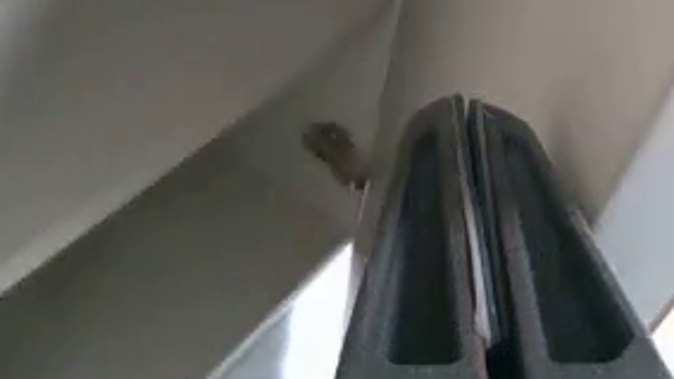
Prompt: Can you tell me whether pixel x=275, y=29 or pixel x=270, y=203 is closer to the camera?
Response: pixel x=275, y=29

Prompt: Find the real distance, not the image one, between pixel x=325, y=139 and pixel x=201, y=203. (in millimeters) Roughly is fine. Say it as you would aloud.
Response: one hundred sixty millimetres

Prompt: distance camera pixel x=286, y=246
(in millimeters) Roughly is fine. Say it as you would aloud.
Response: seven hundred forty-two millimetres

